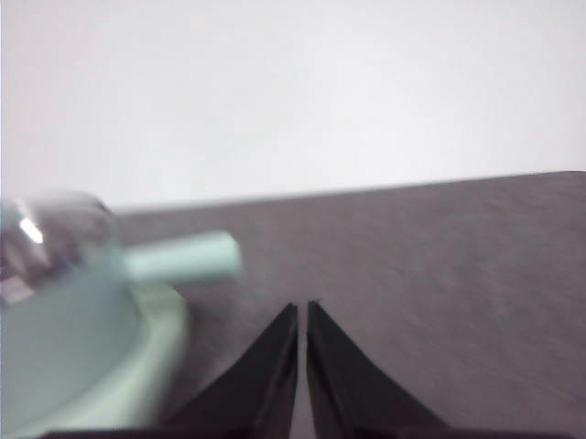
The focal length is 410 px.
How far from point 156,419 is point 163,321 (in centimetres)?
7.2

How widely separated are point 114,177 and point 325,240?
0.453 meters

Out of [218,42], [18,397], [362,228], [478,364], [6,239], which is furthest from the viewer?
[218,42]

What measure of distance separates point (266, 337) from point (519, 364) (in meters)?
0.297

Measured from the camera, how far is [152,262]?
294 millimetres

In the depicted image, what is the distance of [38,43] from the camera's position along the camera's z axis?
0.689 meters

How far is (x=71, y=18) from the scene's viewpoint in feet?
2.195

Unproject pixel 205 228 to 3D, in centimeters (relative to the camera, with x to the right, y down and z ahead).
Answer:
(-15.2, 1.6, 66.1)

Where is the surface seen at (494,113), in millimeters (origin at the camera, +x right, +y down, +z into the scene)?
(320, -172, 684)

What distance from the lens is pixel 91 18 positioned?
0.668 metres

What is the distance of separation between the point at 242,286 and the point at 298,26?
1.398 feet

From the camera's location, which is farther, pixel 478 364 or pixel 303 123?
pixel 303 123

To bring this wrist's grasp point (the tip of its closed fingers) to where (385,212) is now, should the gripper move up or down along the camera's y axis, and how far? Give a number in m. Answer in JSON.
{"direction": "up", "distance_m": 0.038}

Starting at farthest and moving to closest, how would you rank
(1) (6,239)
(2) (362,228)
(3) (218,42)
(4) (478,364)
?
(3) (218,42), (2) (362,228), (4) (478,364), (1) (6,239)

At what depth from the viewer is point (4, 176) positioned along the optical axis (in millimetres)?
790

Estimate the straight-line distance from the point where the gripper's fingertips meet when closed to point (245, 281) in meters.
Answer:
0.374

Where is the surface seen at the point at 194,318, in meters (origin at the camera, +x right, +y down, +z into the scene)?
(-0.110, 0.105, 0.429)

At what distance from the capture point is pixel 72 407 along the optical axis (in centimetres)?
25.7

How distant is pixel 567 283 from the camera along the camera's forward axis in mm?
412

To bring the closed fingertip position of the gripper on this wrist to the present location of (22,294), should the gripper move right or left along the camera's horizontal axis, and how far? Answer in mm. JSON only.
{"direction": "left", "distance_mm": 154}

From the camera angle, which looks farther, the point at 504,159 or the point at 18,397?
the point at 504,159

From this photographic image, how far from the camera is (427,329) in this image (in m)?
0.371

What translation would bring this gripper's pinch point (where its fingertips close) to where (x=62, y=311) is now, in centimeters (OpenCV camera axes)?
(-14.2, 2.6, 12.3)

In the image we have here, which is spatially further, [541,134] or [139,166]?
[139,166]

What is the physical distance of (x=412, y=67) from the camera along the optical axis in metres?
0.666

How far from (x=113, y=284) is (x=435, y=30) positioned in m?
0.596

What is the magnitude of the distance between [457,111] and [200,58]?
0.435m
